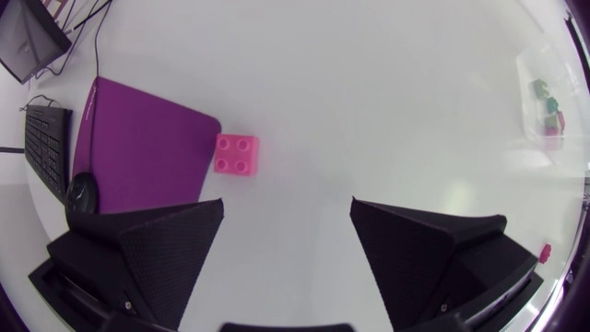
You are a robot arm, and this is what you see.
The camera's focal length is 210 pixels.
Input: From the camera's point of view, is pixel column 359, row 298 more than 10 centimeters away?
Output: Yes.
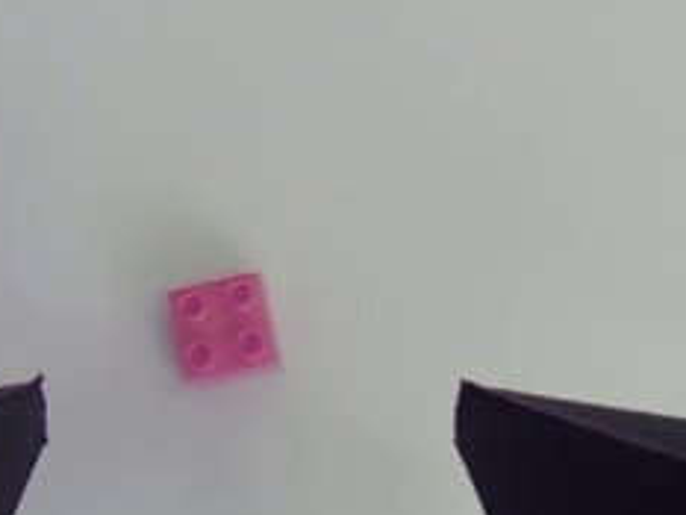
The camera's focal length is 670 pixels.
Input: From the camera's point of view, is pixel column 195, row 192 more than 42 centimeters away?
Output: No.
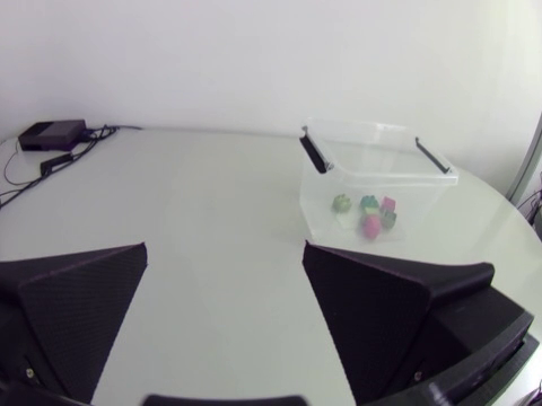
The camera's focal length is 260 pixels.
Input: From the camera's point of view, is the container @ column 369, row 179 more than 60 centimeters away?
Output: No.
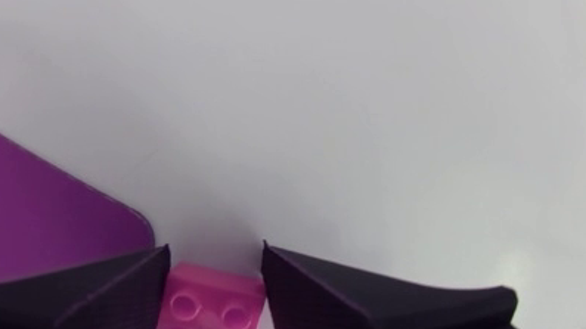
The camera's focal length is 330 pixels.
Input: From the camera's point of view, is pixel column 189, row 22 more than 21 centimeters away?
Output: No.
